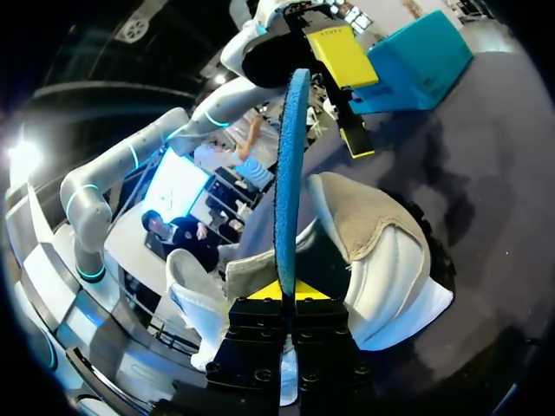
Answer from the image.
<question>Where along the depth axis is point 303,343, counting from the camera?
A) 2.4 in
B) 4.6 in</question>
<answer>A)</answer>
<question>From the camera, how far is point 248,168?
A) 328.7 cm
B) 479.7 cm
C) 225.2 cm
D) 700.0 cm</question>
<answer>A)</answer>
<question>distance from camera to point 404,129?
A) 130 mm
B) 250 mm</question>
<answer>B)</answer>
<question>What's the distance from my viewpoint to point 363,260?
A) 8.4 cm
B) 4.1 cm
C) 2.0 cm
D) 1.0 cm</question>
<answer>A)</answer>
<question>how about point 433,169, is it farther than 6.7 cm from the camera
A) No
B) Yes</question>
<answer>B)</answer>
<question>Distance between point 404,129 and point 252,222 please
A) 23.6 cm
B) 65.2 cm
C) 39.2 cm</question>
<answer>B)</answer>
